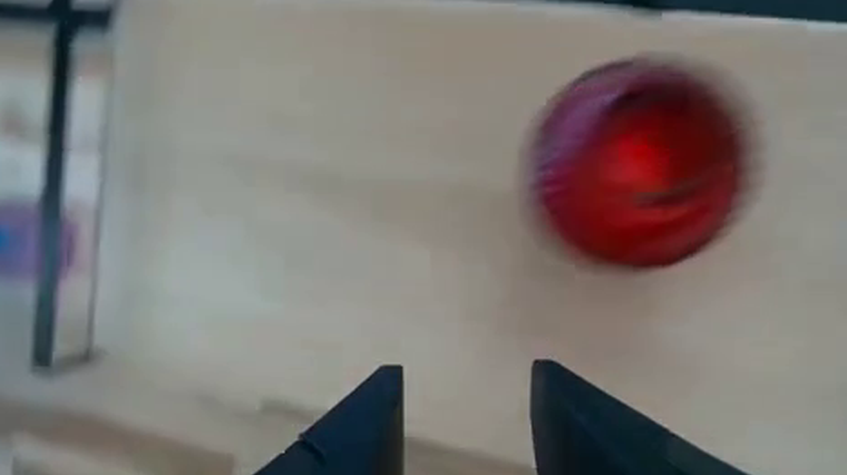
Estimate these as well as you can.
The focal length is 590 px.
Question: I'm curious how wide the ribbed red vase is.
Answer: 0.05 metres

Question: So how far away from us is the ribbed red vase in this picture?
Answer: 0.15 metres

